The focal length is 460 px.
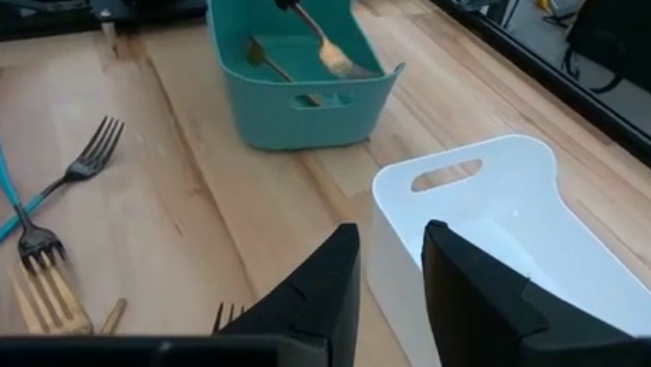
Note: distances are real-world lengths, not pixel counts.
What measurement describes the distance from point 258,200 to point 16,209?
0.16m

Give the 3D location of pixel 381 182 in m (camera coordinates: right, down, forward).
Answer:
(0.033, -0.001, 0.267)

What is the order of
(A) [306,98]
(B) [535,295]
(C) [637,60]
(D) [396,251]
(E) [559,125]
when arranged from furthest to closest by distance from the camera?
(C) [637,60] > (E) [559,125] > (A) [306,98] > (D) [396,251] > (B) [535,295]

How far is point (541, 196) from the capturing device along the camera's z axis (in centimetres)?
31.3

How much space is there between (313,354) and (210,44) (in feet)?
1.60

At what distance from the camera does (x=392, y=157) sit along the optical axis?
0.40m

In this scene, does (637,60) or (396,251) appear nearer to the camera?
(396,251)

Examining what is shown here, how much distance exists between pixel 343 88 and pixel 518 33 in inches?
95.58

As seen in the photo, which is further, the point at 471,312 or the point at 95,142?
the point at 95,142

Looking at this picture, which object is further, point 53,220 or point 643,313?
point 53,220

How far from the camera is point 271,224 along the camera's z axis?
1.106 ft

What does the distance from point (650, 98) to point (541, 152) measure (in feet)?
7.48

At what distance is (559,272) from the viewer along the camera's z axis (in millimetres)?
314

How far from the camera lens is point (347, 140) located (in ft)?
1.29

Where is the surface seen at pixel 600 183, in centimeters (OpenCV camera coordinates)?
(25.2, 0.0, 40.5)

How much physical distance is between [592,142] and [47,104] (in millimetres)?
508

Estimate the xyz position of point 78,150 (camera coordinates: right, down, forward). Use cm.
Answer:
(-19.1, -2.6, 36.7)

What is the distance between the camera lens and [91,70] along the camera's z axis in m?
0.44

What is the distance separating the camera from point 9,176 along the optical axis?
342 millimetres

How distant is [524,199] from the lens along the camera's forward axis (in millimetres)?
326

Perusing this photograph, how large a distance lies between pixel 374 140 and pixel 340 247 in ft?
1.08

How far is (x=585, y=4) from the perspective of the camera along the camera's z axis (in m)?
2.13

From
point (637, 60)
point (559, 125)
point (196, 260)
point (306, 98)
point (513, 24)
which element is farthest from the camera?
point (513, 24)
